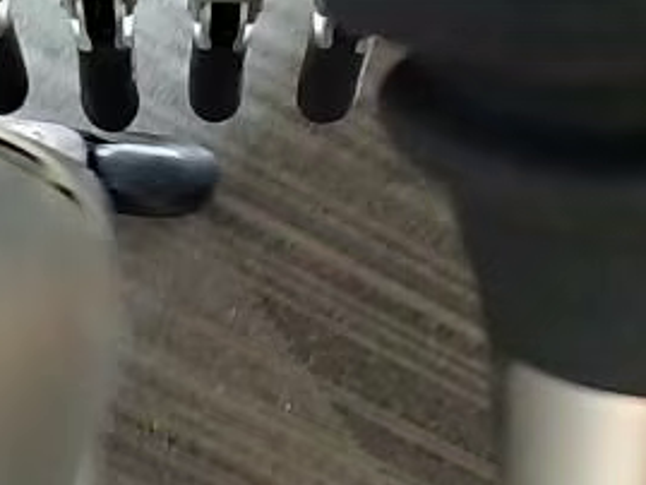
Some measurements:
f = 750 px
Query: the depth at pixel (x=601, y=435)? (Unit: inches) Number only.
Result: 3.4
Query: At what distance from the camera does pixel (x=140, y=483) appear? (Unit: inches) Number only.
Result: 24.0
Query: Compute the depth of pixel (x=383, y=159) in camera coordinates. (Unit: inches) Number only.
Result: 26.2
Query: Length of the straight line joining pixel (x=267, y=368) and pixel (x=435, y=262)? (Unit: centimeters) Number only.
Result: 17.3
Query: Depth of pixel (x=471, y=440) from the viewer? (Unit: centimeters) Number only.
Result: 68.3
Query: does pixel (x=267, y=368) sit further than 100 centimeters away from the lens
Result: No.
